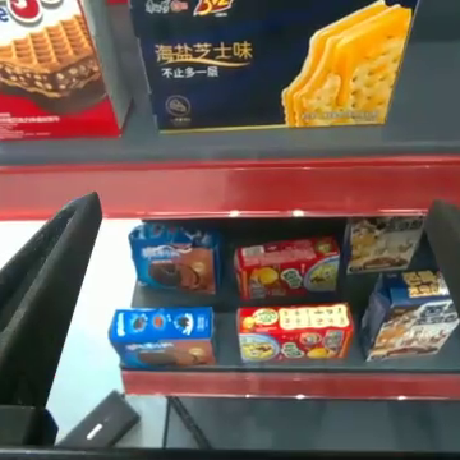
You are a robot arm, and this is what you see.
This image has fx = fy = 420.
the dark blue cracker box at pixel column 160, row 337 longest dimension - 12 centimeters.
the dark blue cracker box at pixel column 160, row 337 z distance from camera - 50 centimeters.
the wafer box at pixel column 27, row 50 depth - 24 centimeters.
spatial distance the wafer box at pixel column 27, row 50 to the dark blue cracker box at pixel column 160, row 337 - 35 centimeters.
